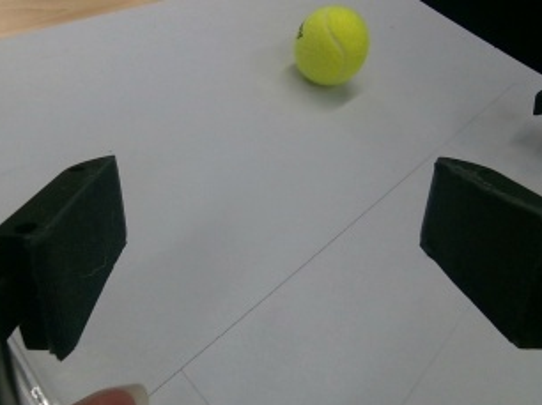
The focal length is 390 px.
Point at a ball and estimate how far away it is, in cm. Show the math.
Position in the image: (332, 45)
Edge pixels: (294, 45), (369, 45)
Apparent size = 369 - 294 = 75 px
Actual size: about 6.4 cm
Distance from the camera = focal length * actual size / apparent size = 390 * 6.4 / 75 = 33.3 cm
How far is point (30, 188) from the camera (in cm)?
23.5
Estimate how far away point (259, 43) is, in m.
0.39
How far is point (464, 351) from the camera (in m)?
0.23
